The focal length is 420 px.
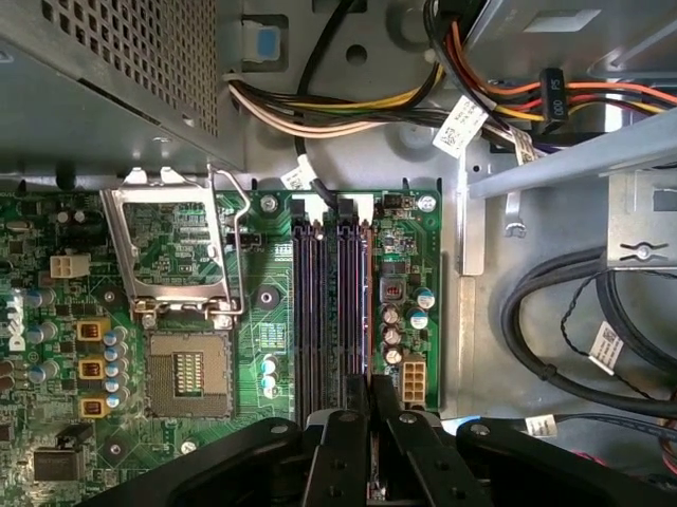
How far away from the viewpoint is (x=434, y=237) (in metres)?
0.19

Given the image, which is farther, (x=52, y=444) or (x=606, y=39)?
(x=52, y=444)

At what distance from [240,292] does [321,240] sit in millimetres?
43

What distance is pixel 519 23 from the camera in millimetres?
129

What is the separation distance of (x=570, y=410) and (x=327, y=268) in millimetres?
140

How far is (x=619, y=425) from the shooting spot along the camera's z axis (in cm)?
18.8

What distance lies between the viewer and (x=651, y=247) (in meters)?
0.15

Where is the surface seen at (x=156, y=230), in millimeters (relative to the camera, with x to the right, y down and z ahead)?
(-85, -13, 194)

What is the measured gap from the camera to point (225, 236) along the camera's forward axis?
0.19 metres

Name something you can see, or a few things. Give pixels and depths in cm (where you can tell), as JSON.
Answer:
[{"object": "cables", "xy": [531, 353]}, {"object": "motherboard", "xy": [270, 318], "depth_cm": 19.6}]

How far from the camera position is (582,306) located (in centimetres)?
20.4

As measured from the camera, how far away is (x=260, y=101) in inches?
7.01

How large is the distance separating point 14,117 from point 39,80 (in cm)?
3.4

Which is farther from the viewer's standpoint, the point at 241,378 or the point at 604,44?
the point at 241,378

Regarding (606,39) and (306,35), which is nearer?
(606,39)

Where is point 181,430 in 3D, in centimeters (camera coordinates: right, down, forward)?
(-7.6, 8.3, 20.0)

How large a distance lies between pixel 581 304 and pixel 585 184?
59mm

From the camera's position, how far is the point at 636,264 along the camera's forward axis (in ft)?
0.49
